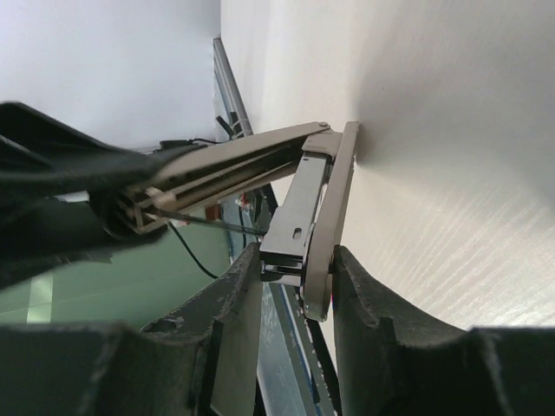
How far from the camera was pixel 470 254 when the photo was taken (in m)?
0.159

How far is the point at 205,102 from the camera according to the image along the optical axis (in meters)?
0.878

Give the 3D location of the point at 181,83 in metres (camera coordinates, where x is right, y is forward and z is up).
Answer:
(-0.207, 0.824, 0.271)

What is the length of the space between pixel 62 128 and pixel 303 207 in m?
0.117

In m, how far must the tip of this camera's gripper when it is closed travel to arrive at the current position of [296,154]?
0.076

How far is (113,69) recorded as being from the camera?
2.489 ft

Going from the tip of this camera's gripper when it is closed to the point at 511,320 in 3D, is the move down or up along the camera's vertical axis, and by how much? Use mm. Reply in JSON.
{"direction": "down", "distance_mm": 28}

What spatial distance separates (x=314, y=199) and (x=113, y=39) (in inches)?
28.24

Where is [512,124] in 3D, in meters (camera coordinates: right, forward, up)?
(0.085, 0.129, 0.030)

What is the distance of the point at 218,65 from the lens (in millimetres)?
753

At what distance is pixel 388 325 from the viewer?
0.070 m

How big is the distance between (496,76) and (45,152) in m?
0.190

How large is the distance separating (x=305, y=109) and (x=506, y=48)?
0.213 metres

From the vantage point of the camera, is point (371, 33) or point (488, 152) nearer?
point (488, 152)

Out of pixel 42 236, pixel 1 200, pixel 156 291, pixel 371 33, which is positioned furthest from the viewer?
pixel 156 291

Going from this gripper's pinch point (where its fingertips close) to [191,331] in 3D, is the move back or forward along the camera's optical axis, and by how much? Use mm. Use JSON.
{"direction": "back", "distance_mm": 79}

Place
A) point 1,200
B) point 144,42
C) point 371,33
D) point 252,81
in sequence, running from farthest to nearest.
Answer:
point 144,42 > point 252,81 > point 371,33 > point 1,200

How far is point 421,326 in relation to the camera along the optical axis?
69 mm

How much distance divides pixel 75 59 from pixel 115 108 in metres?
0.128

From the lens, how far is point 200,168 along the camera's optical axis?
0.573 feet

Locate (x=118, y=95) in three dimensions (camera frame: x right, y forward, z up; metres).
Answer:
(-0.334, 0.807, 0.237)

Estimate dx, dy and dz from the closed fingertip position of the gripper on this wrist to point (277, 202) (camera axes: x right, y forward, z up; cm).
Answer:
(-0.8, 34.4, 2.5)

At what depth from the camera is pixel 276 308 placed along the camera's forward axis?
0.559 m

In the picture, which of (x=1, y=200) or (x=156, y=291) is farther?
(x=156, y=291)

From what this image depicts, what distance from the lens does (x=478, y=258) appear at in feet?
0.508

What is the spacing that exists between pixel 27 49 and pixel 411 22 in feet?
2.457

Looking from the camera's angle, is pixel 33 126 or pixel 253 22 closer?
pixel 33 126
